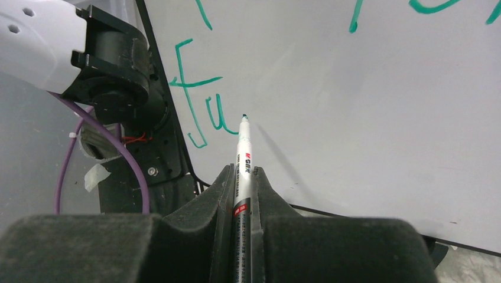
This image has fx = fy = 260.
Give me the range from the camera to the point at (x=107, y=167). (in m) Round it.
0.34 meters.
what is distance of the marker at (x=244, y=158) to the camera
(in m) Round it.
0.15 meters.
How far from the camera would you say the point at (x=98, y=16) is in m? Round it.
0.22 meters.
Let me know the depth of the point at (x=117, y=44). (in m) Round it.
0.23 meters.
